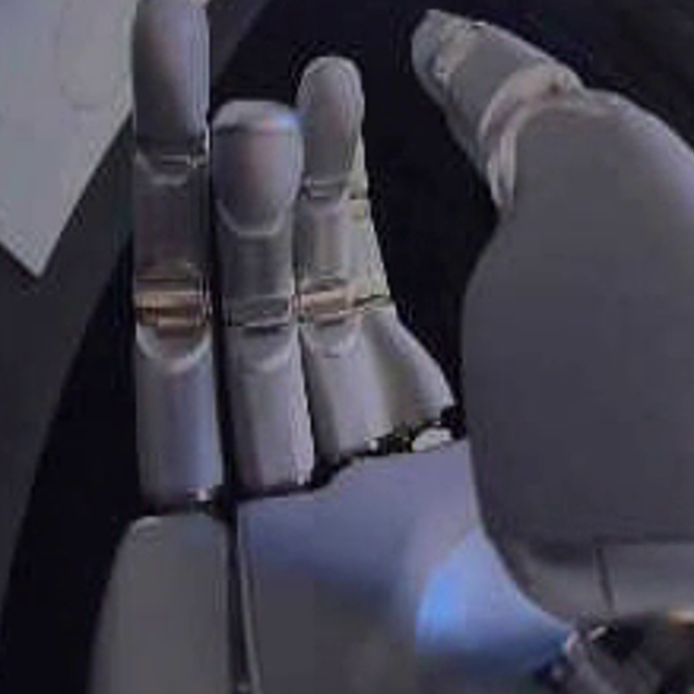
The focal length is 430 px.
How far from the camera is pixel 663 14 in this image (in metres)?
0.98

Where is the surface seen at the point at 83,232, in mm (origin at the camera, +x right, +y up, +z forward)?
(-169, 46, 249)

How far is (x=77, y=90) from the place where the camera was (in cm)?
17.5

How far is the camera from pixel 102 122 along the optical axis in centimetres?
20.8

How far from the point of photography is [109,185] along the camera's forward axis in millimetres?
255

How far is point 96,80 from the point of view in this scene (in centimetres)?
18.6

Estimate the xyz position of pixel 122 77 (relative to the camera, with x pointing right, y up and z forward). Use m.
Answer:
(-0.132, 0.109, 0.206)

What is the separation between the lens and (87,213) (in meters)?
0.24

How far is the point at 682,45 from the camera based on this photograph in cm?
96.6

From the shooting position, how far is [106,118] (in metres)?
0.21

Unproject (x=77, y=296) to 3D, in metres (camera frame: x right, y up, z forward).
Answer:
(-0.181, 0.016, 0.266)

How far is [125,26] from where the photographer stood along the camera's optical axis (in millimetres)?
187
